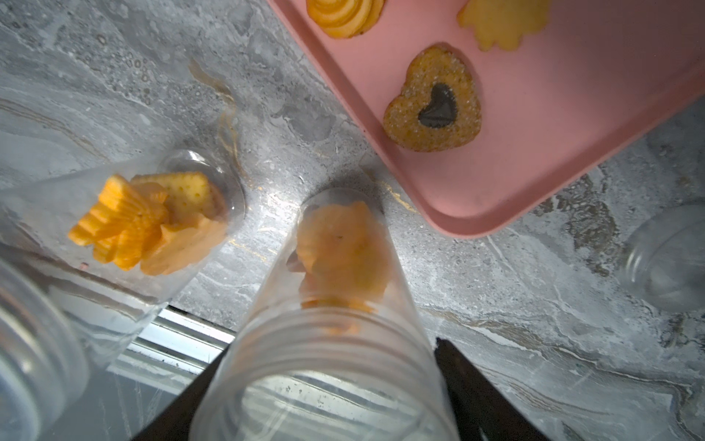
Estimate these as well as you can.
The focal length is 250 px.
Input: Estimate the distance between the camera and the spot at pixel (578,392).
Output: ~21.4 centimetres
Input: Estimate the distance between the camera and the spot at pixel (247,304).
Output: ~19.8 centimetres
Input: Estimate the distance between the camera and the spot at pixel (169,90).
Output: ~14.7 centimetres
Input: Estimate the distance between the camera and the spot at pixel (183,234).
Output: ~12.3 centimetres
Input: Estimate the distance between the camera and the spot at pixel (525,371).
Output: ~20.9 centimetres
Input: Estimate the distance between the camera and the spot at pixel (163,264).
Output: ~12.6 centimetres
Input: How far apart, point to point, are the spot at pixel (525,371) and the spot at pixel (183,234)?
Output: ~27.6 centimetres
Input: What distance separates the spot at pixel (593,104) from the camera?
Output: ~13.8 centimetres
